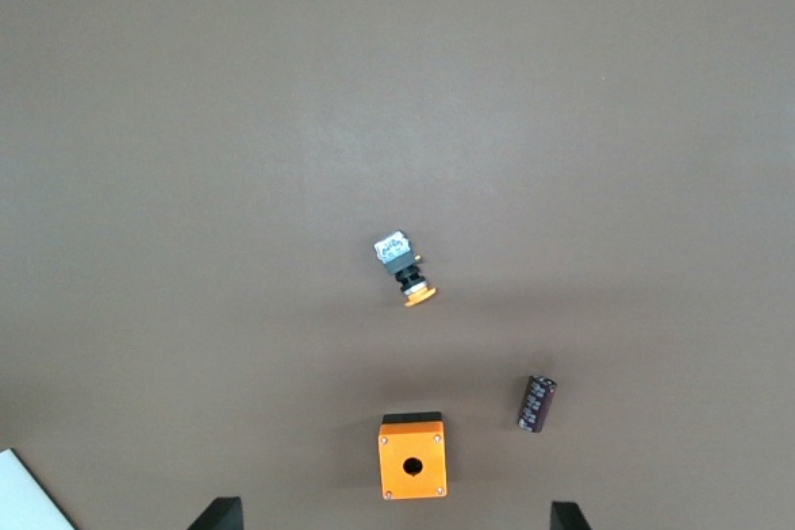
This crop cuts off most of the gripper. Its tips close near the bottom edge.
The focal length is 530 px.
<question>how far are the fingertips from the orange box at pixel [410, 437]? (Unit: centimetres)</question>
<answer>I'd put it at 41.5 cm.</answer>
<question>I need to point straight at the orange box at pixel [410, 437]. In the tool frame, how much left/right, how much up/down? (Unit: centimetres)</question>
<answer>Move 1.4 cm to the left and 11.1 cm down.</answer>
